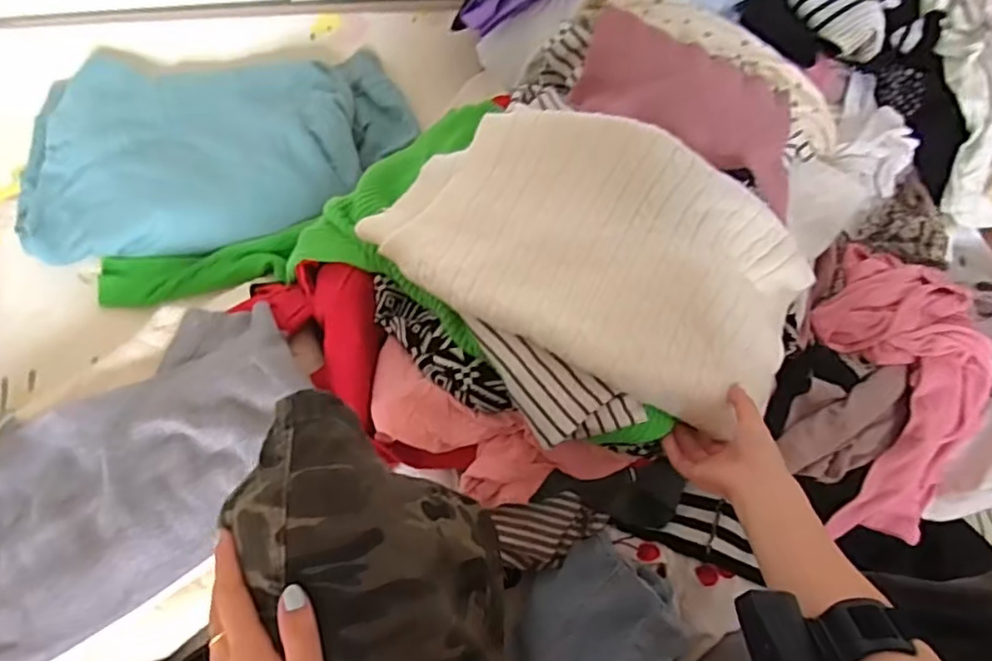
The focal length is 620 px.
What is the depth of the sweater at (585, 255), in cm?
59.8
